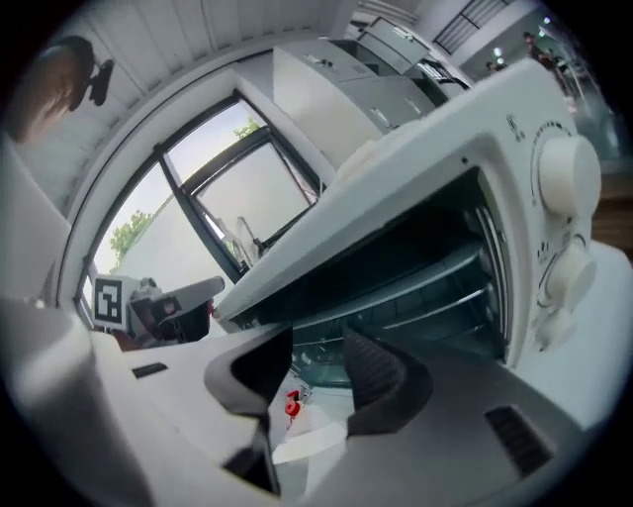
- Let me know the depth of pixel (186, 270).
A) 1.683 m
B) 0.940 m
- B)
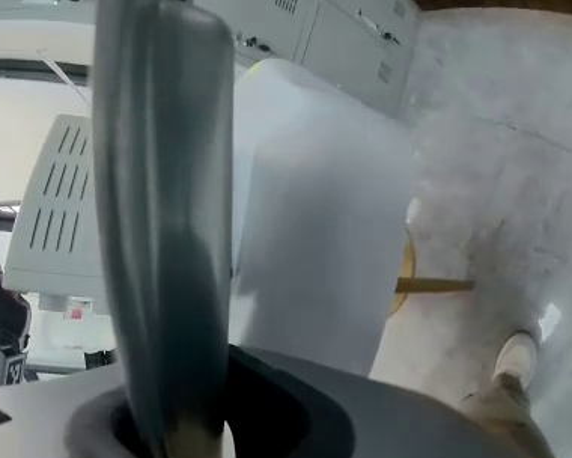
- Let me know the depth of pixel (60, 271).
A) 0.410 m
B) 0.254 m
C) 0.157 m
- C)
